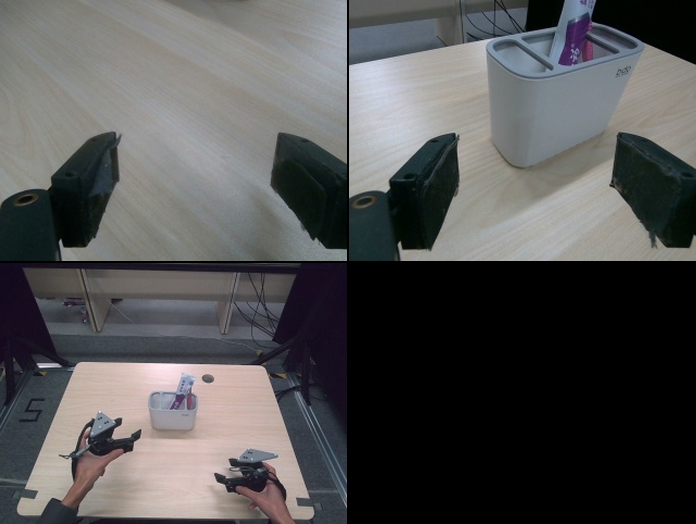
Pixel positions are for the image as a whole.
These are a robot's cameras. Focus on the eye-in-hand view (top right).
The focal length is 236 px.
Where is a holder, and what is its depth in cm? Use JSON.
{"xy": [559, 102], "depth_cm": 19.9}
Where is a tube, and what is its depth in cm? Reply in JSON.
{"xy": [572, 33], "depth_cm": 22.4}
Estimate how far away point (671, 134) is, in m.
0.311
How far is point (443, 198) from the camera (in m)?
0.083
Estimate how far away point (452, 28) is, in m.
1.720
